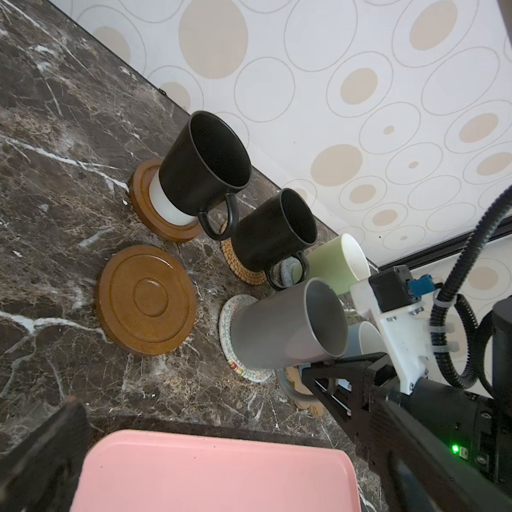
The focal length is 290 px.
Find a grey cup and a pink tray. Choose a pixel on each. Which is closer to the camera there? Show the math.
Grey cup: pixel (289, 329), depth: about 28.7 cm
Pink tray: pixel (146, 472), depth: about 24.1 cm
Comparison: 24.1 < 28.7
Closer to the camera: pink tray
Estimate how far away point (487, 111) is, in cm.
50.7
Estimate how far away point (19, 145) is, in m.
0.28
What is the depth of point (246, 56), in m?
0.45
